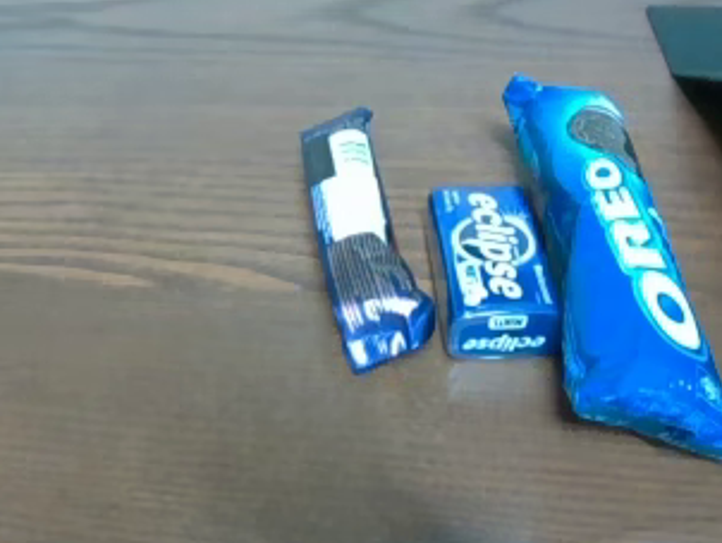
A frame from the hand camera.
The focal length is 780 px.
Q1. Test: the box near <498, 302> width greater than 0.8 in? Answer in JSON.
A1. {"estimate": true}

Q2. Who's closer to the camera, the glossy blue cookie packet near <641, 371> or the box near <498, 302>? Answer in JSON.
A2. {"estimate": "glossy blue cookie packet"}

